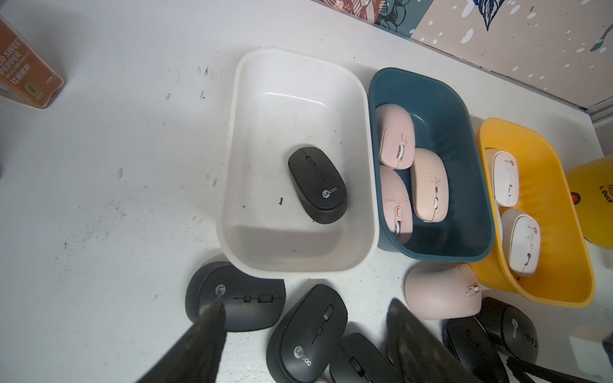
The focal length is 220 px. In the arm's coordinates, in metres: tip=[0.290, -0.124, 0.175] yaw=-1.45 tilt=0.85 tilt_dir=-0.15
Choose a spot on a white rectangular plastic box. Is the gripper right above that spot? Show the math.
White rectangular plastic box: pixel (298, 92)
Going straight down, the gripper lands at: (266, 286)
Error right in the image ~ 0.036 m
Error up in the image ~ 0.245 m
Image right, in the arm's axes = (cos(yaw), sin(yaw)) = (cos(-1.45), sin(-1.45)) = (0.121, -0.993)
Image up, in the arm's axes = (-sin(yaw), cos(yaw)) = (0.993, 0.121)
Move = error right * image right + error up * image up = 0.036 * (0.121, -0.993) + 0.245 * (0.993, 0.121) = (0.248, -0.006) m
Goal = tip + move = (0.290, -0.124) + (0.248, -0.006) = (0.538, -0.130) m
Length of the move = sqrt(0.248**2 + (-0.006)**2) = 0.248 m
Lined up (within 0.02 m)? 0.248 >= 0.02, so no
